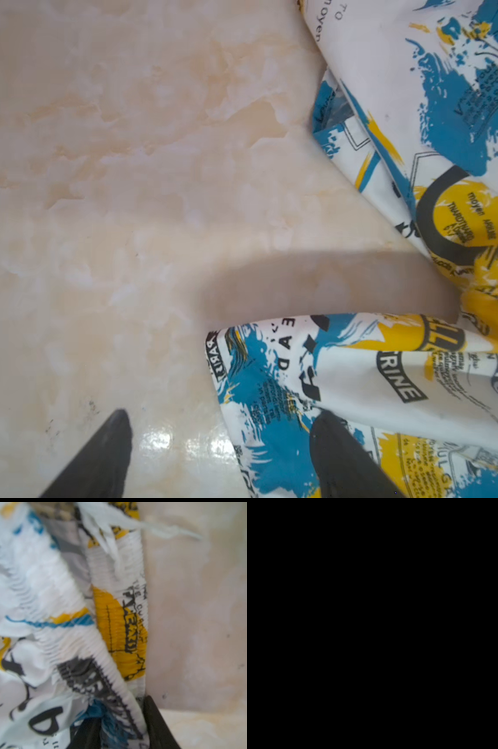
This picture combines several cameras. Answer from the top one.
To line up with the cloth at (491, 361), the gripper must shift right.
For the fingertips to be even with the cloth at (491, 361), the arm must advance 2.2 in.
